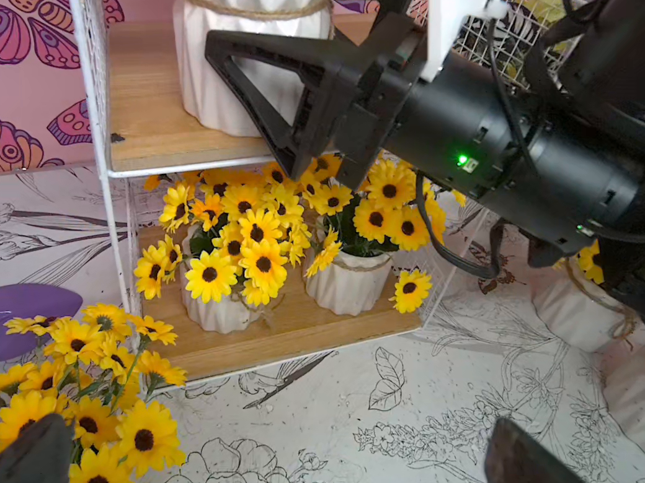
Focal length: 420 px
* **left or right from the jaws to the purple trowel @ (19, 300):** left
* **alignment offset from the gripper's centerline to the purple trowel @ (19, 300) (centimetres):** 26 to the left; 18 down
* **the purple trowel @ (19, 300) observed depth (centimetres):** 41
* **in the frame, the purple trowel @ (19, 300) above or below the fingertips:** above
